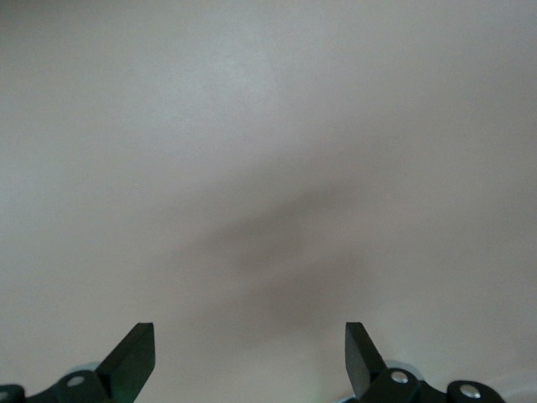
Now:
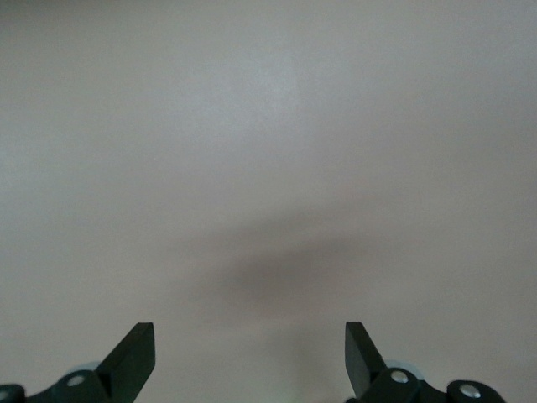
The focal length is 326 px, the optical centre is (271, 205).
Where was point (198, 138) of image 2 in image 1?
[178, 155]
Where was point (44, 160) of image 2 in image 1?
[17, 208]
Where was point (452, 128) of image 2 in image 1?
[447, 98]
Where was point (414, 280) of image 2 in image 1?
[426, 260]
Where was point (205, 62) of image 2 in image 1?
[169, 72]
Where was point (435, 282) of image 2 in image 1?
[447, 258]
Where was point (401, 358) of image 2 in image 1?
[422, 336]
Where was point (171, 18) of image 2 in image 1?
[121, 27]
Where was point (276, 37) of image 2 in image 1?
[243, 30]
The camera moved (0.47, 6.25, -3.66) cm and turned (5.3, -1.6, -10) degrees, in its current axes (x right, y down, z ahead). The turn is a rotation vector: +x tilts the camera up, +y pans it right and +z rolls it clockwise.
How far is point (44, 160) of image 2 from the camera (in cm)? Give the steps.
Same point in image 1: (17, 208)
Lens distortion: small
Corrected for the turn = (17, 208) rotated by (-5.3, 1.6, 10) degrees = (32, 195)
Parallax in y = 195 - 160 = 35 px
Pixels from centre = 195 - 205 = -10 px
Depth = (focal length * move down - pixels from centre * move ahead) / parallax = (326 * 6.25 - (-10) * (-3.66)) / 35 = (2037.5 - 36.6) / 35 = 2000.9 / 35 = 57.2 cm
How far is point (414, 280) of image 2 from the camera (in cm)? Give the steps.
Same point in image 1: (426, 260)
Lens distortion: small
Corrected for the turn = (426, 260) rotated by (-5.3, 1.6, 10) degrees = (426, 321)
Parallax in y = 321 - 280 = 41 px
Pixels from centre = 321 - 205 = 116 px
Depth = (focal length * move down - pixels from centre * move ahead) / parallax = (326 * 6.25 - 116 * (-3.66)) / 41 = (2037.5 - (-424.56)) / 41 = 2462.06 / 41 = 60.1 cm
